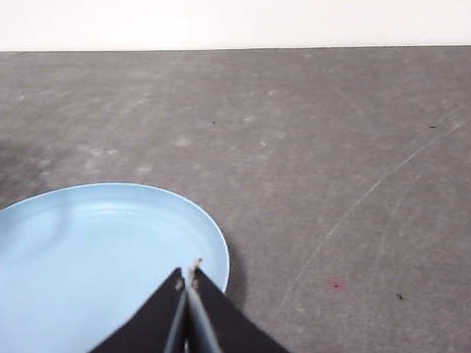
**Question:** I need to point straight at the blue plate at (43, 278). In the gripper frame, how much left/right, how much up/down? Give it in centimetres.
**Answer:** 10.0 centimetres to the left, then 9.7 centimetres down

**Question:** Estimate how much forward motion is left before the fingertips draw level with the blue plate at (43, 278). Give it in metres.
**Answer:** 0.155 metres

